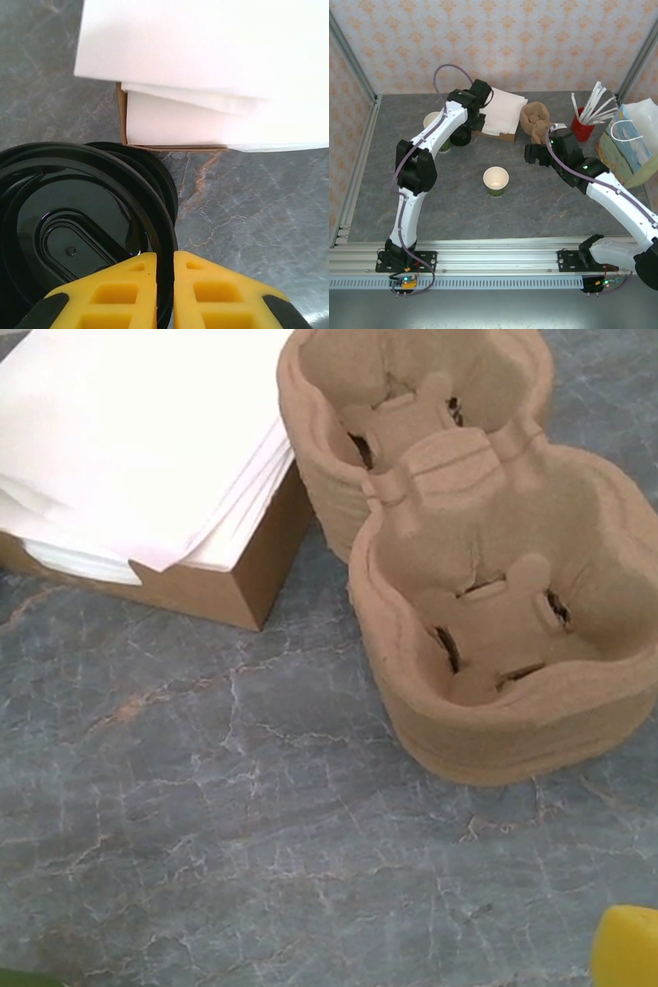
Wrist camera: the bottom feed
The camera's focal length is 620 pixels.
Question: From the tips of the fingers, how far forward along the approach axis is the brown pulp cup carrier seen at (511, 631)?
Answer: 17 cm.

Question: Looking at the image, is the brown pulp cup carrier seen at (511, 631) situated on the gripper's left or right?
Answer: Right.

